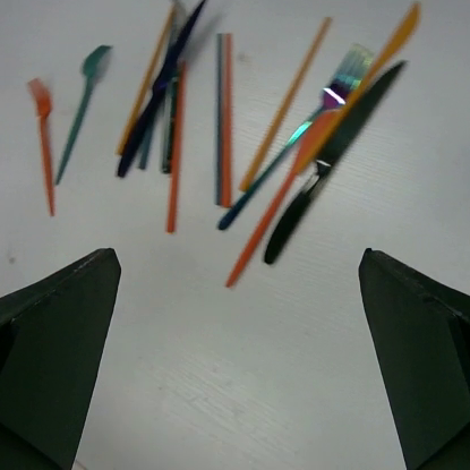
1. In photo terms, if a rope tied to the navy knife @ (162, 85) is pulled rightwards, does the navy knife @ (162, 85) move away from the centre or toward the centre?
toward the centre
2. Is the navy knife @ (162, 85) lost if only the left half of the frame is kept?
no
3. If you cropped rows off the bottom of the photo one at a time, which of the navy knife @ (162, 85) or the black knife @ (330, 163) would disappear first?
the black knife
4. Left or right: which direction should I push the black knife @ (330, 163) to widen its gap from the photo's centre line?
right
